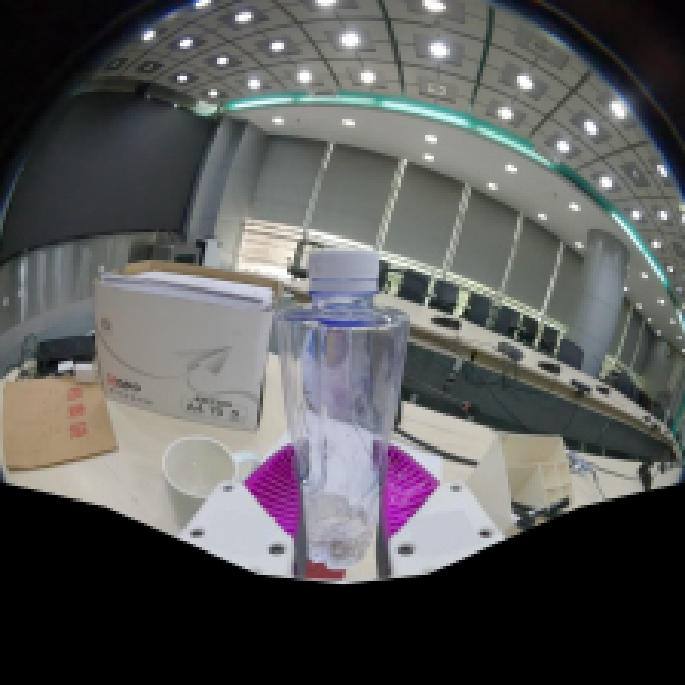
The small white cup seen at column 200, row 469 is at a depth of 25.0cm.
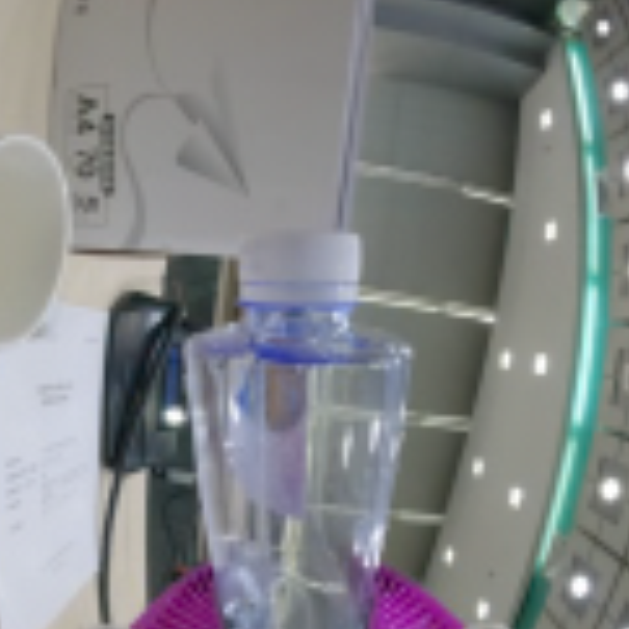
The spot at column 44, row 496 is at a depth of 31.5cm.
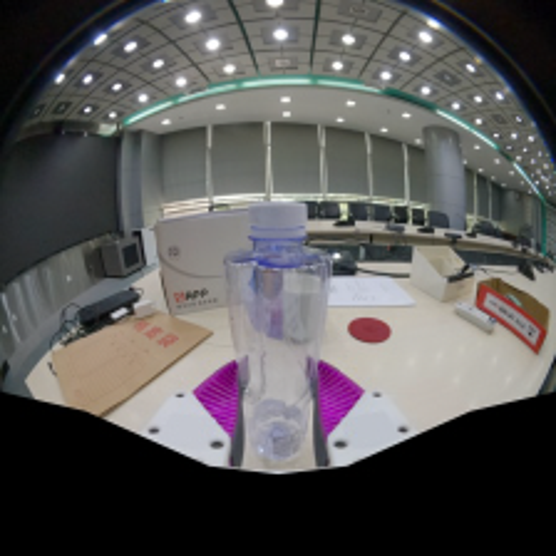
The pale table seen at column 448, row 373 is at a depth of 24.3cm.
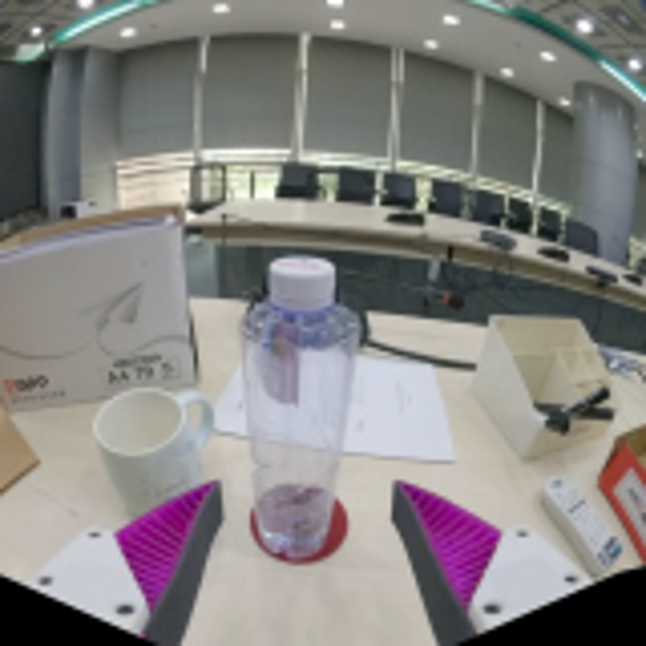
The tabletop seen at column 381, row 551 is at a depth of 26.3cm.
